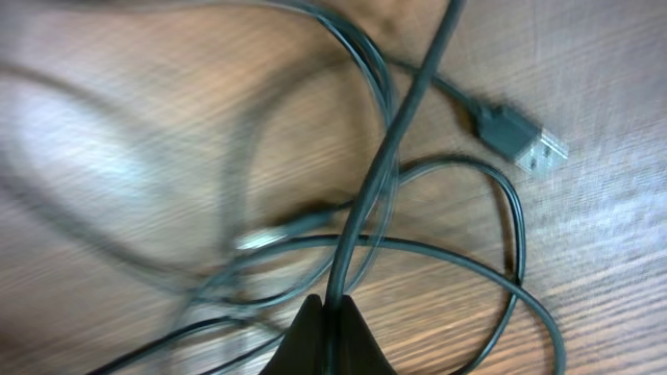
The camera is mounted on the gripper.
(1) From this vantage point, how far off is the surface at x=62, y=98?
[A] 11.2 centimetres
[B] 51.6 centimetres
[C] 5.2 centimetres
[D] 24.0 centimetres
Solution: A
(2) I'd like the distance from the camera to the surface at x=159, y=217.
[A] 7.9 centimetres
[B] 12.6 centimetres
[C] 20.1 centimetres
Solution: B
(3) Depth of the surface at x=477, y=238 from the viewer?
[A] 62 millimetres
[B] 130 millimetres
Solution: B
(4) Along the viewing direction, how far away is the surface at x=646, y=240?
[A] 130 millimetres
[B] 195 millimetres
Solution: A
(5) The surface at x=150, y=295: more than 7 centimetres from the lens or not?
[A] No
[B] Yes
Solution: B
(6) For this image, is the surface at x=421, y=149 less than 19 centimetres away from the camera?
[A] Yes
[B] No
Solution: A
